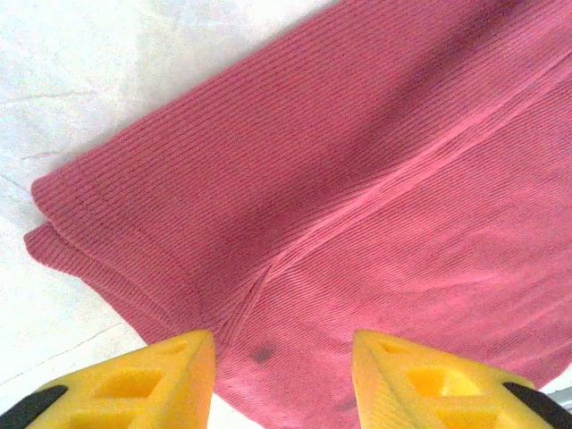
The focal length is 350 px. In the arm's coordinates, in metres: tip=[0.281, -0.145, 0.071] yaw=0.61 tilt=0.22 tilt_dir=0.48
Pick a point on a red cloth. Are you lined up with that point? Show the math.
Red cloth: at (368, 176)
Where the gripper would land: (257, 257)
Offset right in the picture ~ 0.042 m
Offset up in the picture ~ 0.028 m
Picture right, in the arm's axes = (cos(yaw), sin(yaw)) = (cos(0.61), sin(0.61)) = (0.820, 0.573)
Picture up, in the arm's axes = (-sin(yaw), cos(yaw)) = (-0.573, 0.820)
Move = offset right * picture right + offset up * picture up = 0.042 * (0.820, 0.573) + 0.028 * (-0.573, 0.820) = (0.018, 0.047) m
Target = tip + move = (0.281, -0.145) + (0.018, 0.047) = (0.299, -0.098) m
Distance to move = sqrt(0.018**2 + 0.047**2) = 0.050 m
Lined up (within 0.02 m)? 0.050 >= 0.02, so no
